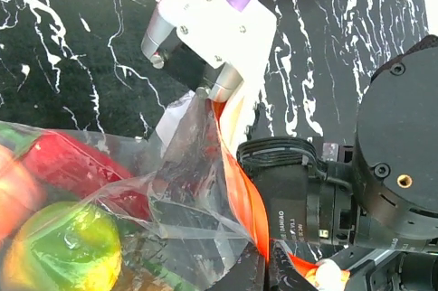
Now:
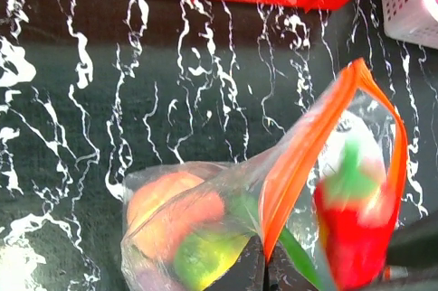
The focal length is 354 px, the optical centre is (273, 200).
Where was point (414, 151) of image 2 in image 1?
[310, 86]
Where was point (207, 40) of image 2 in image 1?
out of view
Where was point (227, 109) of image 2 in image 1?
[55, 59]
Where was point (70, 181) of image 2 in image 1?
out of view
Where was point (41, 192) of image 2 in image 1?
out of view
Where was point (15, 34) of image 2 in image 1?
out of view
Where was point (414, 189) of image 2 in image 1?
[315, 131]
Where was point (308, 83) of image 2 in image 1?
hidden
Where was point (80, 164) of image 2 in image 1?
out of view
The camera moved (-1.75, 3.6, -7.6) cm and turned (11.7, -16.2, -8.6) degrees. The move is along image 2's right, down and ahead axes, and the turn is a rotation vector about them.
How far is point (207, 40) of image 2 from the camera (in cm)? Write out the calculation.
Match in image 1: out of view, so can't triangulate
Depth ≈ 38.5 cm
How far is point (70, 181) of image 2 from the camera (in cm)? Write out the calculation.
Match in image 1: out of view, so can't triangulate
Depth ≈ 31.3 cm
